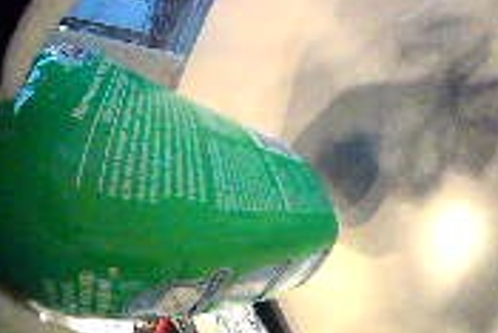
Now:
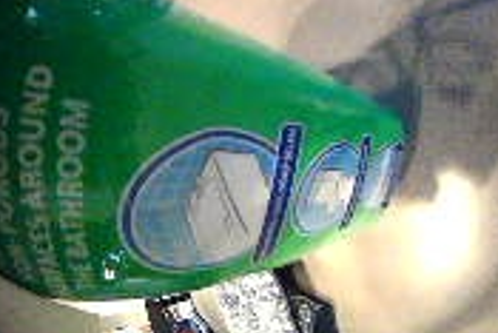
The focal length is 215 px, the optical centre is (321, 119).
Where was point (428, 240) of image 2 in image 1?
[336, 303]
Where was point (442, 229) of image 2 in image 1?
[340, 296]
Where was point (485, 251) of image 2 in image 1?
[366, 310]
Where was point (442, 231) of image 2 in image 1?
[341, 298]
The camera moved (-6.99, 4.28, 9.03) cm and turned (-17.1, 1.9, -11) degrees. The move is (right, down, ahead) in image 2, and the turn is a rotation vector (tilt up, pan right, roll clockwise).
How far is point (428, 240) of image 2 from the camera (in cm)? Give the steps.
Same point in image 1: (336, 303)
Lens distortion: too large to triangulate
Depth ≈ 9.0 cm
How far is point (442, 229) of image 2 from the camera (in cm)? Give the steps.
Same point in image 1: (340, 296)
Lens distortion: too large to triangulate
Depth ≈ 8.7 cm
